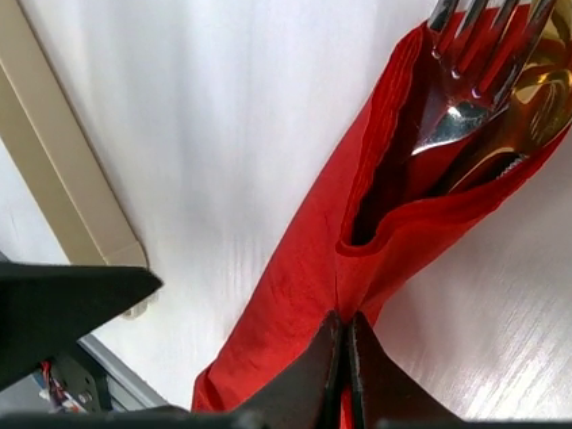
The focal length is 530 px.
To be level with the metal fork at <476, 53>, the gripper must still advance 26mm.
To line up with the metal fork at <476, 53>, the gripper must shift right.
